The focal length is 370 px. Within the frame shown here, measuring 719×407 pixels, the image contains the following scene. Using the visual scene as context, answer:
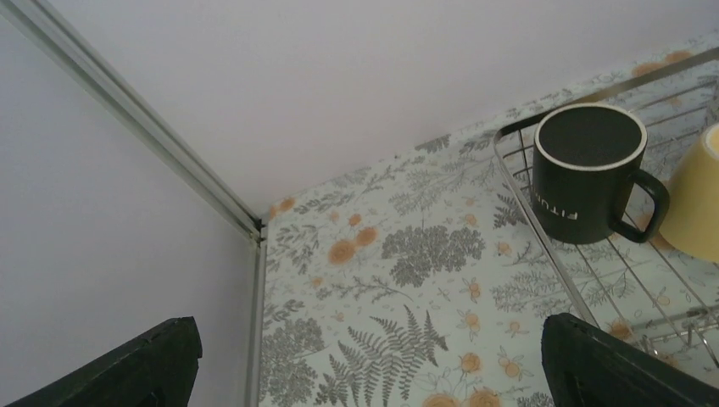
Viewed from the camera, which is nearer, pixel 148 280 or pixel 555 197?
pixel 555 197

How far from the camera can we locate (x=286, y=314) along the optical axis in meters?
0.48

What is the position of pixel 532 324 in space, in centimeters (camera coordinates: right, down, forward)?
(17.1, 12.1, 36.2)

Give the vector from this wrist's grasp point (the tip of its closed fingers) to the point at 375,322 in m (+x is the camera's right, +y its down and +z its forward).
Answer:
(0.015, 0.105, 0.332)

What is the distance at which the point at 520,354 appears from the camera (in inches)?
13.77

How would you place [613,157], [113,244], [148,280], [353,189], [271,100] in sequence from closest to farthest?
[613,157] → [113,244] → [148,280] → [271,100] → [353,189]

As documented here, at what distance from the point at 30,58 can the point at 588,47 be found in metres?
0.67

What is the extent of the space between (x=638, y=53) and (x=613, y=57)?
3.8 centimetres

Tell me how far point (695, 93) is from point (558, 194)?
12.00 inches

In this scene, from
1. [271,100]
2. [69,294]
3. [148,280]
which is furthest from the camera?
[271,100]

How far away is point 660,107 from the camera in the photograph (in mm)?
462

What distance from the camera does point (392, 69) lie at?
0.49 metres

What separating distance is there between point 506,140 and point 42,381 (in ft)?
1.85

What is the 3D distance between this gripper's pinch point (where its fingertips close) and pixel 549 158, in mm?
272

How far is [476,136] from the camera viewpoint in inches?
21.70

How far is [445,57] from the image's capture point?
1.586ft

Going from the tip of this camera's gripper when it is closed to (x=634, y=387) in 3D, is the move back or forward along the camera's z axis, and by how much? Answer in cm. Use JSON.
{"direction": "back", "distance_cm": 3.3}

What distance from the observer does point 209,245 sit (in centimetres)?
53.8

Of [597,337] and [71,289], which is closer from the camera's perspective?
[597,337]

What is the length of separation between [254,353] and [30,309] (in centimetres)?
24.9

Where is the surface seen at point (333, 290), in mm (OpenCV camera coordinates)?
(-35, 114, 476)

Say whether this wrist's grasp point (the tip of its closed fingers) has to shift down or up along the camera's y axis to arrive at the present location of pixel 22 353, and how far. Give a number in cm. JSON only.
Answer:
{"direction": "down", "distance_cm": 8.0}

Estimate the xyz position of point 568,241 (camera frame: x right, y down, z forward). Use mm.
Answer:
(208, 39, 366)

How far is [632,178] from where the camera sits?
0.29 metres

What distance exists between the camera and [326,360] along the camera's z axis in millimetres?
419

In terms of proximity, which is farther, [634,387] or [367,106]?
[367,106]

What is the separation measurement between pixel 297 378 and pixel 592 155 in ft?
1.23
